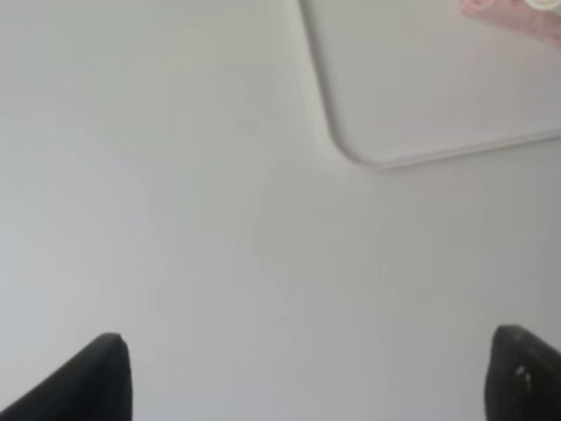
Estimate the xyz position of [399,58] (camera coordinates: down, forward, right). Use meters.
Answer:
(-0.113, 0.417, 0.088)

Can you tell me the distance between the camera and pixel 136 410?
1.265ft

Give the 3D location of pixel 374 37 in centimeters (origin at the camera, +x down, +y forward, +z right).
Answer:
(-12.8, 41.6, 7.0)

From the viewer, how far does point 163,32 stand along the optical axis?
40.6 centimetres

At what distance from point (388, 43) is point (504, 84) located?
0.302 feet

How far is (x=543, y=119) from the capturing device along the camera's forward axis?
16.59 inches

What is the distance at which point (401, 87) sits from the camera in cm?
41.5

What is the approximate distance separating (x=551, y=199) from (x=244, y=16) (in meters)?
0.26

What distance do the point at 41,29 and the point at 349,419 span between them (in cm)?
35.0

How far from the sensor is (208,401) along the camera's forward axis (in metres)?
0.39

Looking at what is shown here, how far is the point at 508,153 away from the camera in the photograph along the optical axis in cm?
41.8

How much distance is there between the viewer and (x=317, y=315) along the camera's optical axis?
1.307 ft

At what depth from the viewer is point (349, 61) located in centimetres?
41.4

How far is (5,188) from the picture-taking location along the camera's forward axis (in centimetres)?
39.1

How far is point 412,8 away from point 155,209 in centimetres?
24.0

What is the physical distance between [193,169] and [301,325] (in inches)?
5.32

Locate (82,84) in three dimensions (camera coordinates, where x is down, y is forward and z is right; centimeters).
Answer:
(-9.0, 40.0, -14.0)

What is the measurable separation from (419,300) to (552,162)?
5.66 inches
